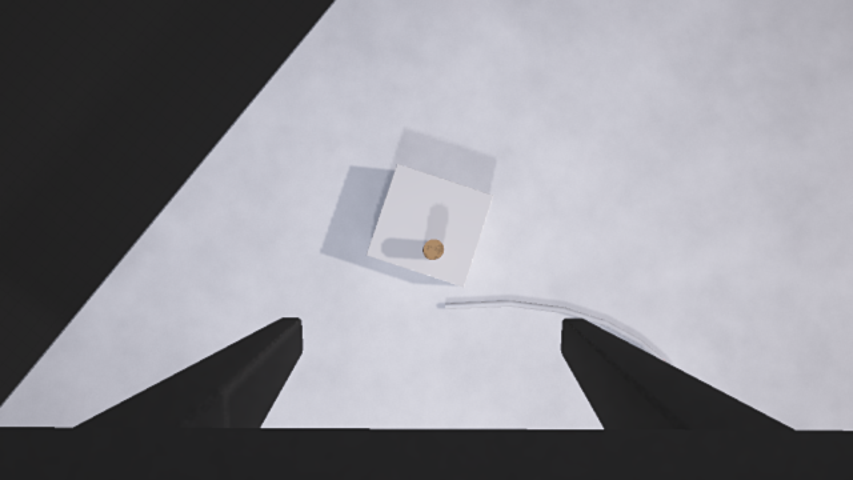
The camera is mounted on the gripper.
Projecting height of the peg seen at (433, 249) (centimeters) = 1.9 cm
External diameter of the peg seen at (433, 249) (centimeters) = 1.3 cm
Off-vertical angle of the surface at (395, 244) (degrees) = 90 degrees
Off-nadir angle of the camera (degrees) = 4 degrees
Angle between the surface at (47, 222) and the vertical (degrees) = 90 degrees
